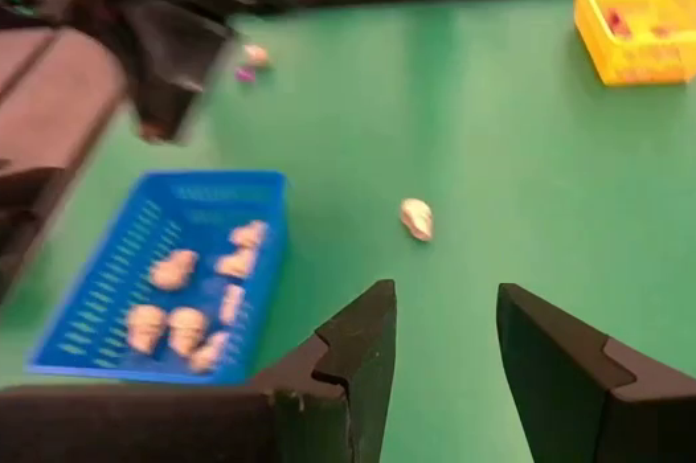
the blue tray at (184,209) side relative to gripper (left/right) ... left
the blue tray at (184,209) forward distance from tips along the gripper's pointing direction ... 22.5 centimetres
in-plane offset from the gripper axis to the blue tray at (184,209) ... left 18.8 centimetres and down 5.0 centimetres
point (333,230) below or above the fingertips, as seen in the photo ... above
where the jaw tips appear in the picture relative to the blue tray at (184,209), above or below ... below
